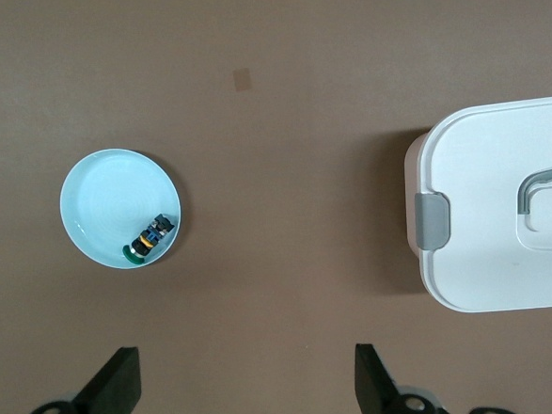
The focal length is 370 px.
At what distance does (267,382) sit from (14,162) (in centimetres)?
53.8

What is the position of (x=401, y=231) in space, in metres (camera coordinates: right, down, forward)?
(0.194, 0.039, 0.565)

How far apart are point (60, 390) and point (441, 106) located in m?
0.779

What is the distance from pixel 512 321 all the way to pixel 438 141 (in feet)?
1.263

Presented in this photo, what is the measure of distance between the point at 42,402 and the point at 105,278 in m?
0.266

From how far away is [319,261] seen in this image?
1.886ft

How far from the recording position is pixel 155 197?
1.822 ft

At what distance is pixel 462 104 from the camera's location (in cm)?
53.2

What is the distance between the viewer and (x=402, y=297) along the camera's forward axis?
1.914ft

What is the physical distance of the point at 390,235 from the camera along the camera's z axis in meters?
0.566

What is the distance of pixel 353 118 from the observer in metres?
0.537

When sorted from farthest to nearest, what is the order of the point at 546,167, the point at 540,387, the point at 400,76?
the point at 540,387 > the point at 400,76 > the point at 546,167

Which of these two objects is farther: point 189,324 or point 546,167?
point 189,324

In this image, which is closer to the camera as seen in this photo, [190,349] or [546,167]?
[546,167]

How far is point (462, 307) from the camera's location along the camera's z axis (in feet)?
1.385

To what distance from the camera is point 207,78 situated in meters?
0.530

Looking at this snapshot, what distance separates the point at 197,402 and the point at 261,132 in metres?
0.470

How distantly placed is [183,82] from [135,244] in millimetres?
247

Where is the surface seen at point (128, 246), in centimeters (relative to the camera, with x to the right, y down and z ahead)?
(-22.2, 6.0, 54.3)

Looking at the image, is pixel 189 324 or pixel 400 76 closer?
pixel 400 76

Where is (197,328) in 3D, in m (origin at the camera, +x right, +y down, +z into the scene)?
(-0.131, 0.202, 0.597)

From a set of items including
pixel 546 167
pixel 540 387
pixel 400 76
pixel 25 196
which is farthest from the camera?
pixel 540 387

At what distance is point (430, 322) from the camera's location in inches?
23.20
